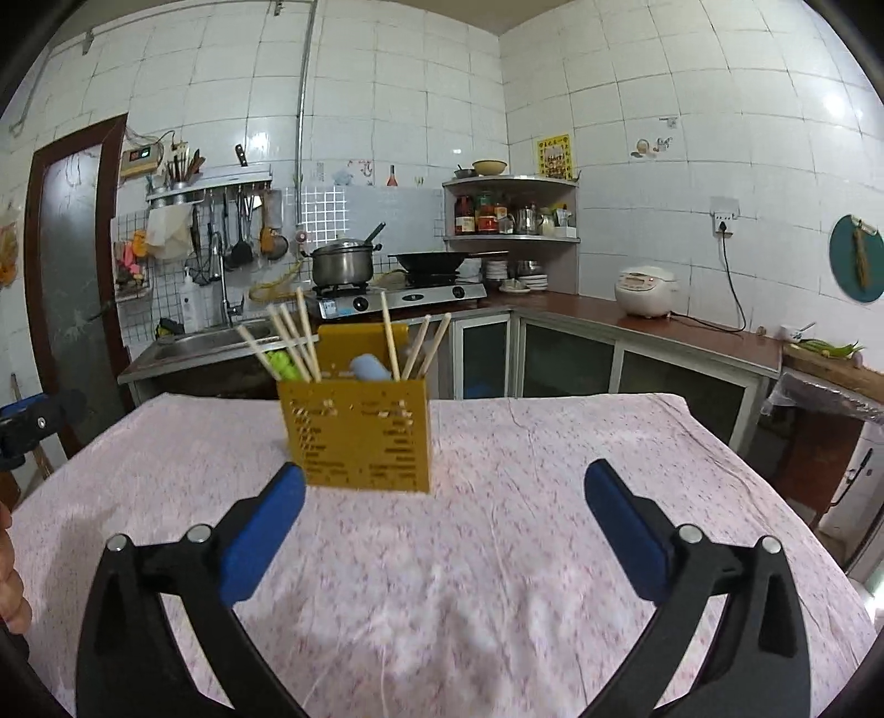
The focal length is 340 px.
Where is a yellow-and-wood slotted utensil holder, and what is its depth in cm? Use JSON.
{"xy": [354, 434], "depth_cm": 32.5}
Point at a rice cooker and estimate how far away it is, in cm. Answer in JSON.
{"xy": [646, 290], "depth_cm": 109.9}
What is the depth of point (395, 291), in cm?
123.7
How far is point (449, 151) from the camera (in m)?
1.689
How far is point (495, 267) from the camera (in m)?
1.876
